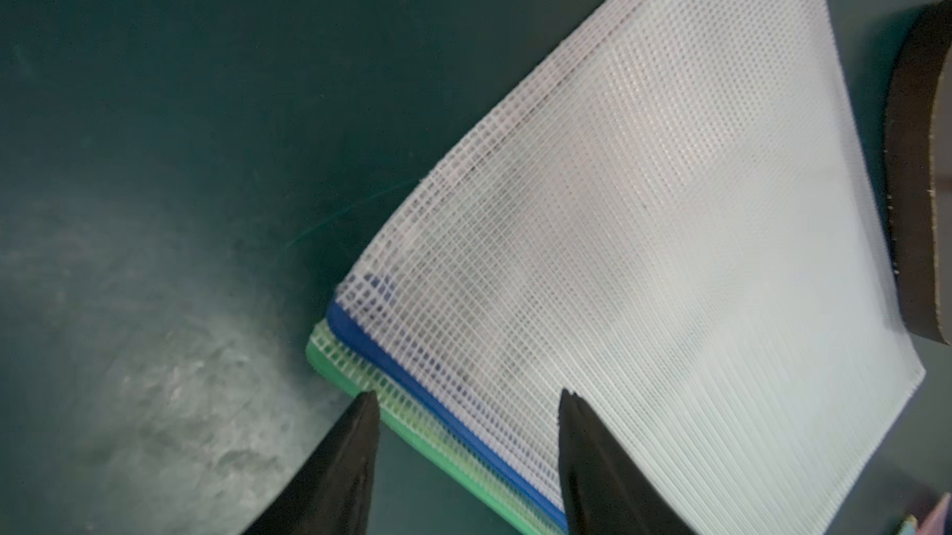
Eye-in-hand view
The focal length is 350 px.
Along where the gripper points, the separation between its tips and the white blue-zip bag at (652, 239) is 0.06 m.
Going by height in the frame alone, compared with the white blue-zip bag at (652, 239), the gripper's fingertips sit lower.
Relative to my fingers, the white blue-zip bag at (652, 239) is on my right.
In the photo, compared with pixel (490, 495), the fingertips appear higher.
